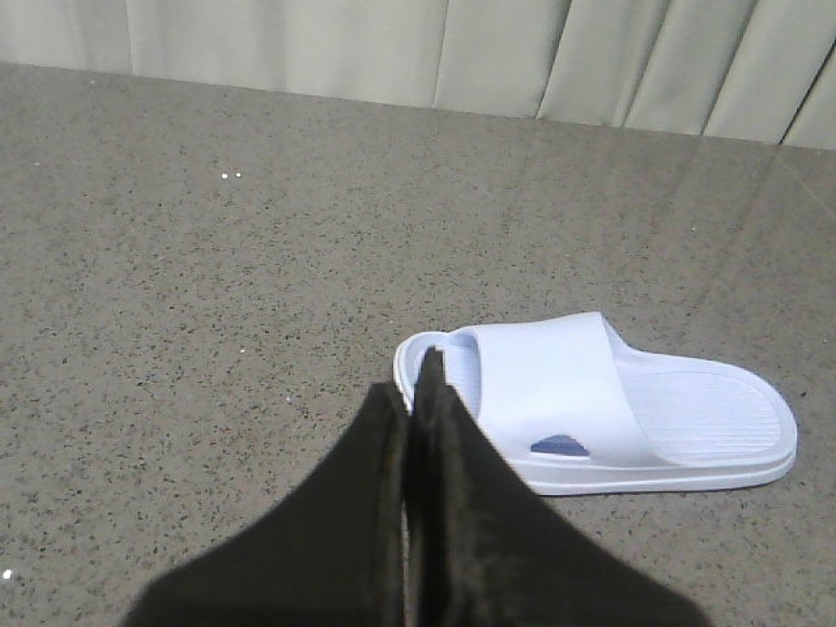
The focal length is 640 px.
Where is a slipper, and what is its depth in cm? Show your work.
Pixel: (588, 414)
Opposite edges: (592, 312), (598, 492)
Apparent span = √((598 - 592)² + (492 - 312)²) = 180 px
True span ≈ 10.0 cm
Distance from the camera = focal length × true span / apparent span = 640 × 10.0 / 180 = 35.6 cm
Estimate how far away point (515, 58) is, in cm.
68.2
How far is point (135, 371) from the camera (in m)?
0.380
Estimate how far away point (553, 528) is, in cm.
7.4
